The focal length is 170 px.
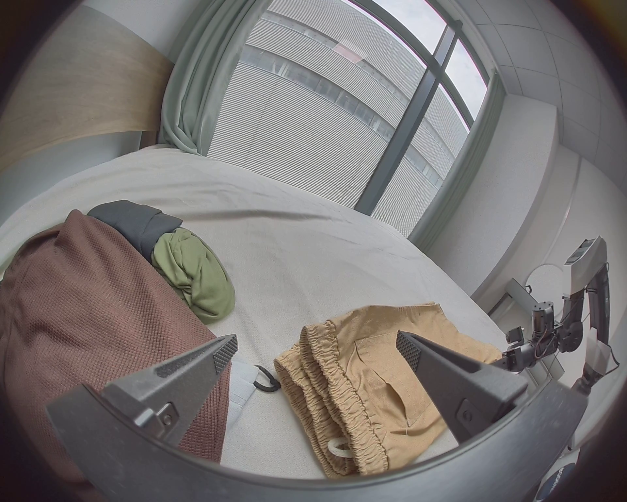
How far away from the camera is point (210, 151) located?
0.860 m

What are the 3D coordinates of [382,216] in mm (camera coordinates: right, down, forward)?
(664, -335, 1532)

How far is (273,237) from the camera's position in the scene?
37.5 centimetres

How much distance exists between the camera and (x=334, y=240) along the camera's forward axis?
52.0 centimetres

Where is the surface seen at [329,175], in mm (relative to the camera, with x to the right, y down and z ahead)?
(131, -581, 1236)

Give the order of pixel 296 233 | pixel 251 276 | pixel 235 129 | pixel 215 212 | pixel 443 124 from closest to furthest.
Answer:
pixel 251 276, pixel 215 212, pixel 296 233, pixel 235 129, pixel 443 124

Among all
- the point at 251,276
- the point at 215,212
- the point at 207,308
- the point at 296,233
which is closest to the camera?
the point at 207,308

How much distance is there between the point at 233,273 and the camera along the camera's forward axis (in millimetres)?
241

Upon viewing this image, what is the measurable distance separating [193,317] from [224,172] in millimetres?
730

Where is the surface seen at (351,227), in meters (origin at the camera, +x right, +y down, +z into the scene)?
(0.176, -0.110, 0.765)

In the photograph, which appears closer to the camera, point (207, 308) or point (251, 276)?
point (207, 308)

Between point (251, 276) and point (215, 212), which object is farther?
point (215, 212)

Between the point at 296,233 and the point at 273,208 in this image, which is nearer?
the point at 296,233

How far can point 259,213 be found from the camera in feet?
1.435

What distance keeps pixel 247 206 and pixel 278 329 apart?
0.366 m

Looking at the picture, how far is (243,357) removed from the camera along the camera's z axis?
15.1cm

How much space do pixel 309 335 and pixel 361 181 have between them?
1.447 meters

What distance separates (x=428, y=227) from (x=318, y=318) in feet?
6.131

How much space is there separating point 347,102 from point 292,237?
1187 mm

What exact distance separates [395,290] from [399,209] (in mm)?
1398

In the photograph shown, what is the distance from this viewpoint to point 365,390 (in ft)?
0.427

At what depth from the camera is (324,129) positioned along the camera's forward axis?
3.336 ft

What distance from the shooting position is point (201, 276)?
17.0 centimetres
